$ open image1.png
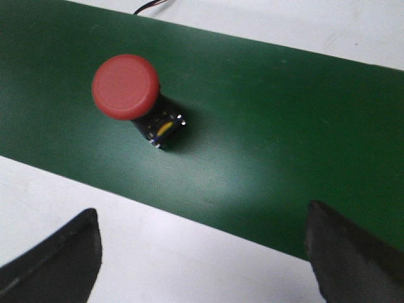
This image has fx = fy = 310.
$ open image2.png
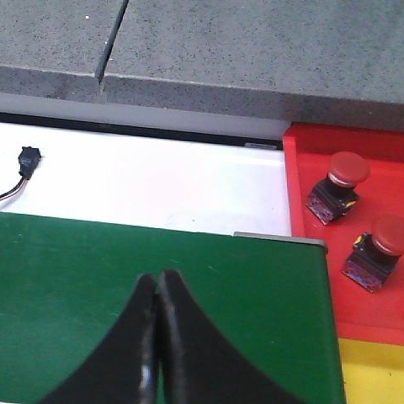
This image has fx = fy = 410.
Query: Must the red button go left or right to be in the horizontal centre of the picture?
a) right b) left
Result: b
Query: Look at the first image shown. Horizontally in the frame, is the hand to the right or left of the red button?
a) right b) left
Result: a
